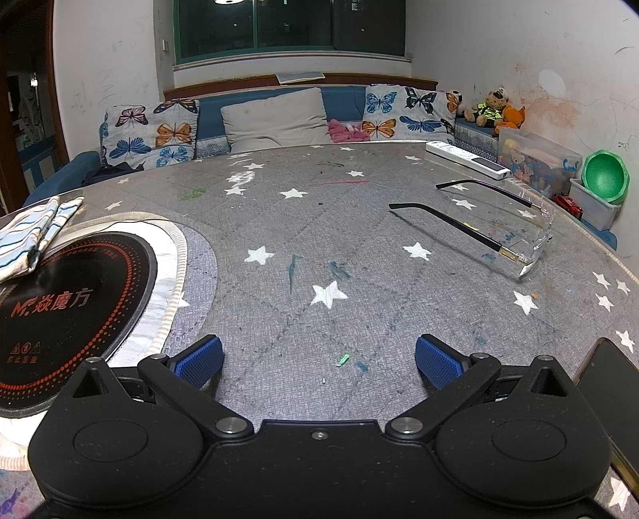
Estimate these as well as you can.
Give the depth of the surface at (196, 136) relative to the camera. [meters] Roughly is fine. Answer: 1.54 m
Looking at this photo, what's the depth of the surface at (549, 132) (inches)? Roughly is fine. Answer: 45 in
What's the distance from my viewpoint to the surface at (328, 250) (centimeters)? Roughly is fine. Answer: 24 cm
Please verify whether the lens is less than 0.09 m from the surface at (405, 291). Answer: No
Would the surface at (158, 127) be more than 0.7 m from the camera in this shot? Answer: Yes
